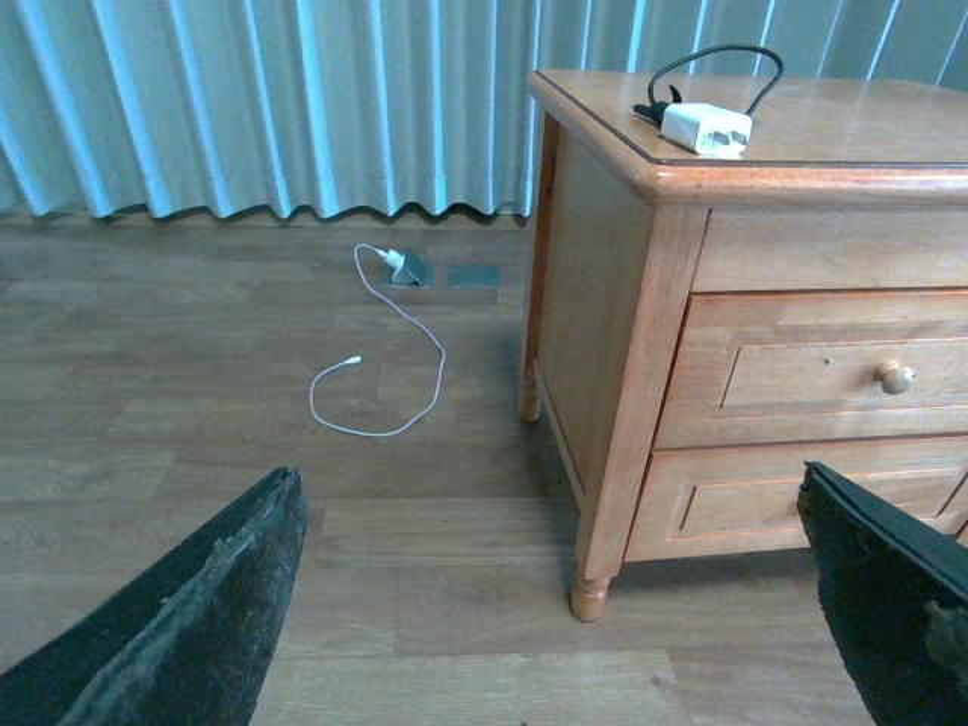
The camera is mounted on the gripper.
**What is the depth value of the drawer at (772, 366)?
[1] 953 mm [2] 483 mm**
2

**Check whether the drawer at (772, 366) lies right of the TCP.
[1] No [2] Yes**
2

